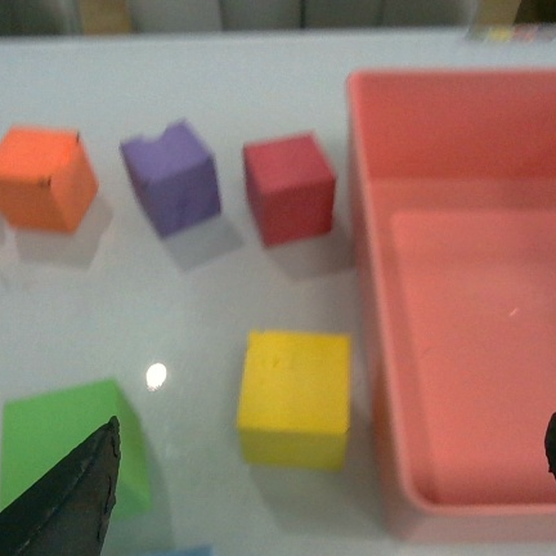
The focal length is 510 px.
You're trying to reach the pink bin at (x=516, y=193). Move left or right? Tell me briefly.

Horizontally, the pink bin at (x=516, y=193) is offset from the gripper to the right.

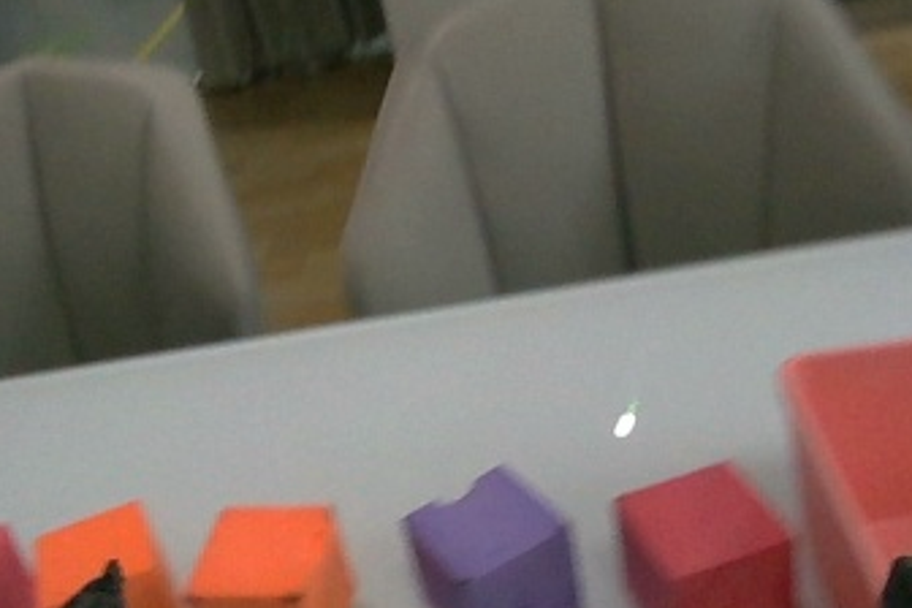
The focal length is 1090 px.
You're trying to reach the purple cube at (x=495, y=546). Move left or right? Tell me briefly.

Horizontally, the purple cube at (x=495, y=546) is offset from the gripper to the right.

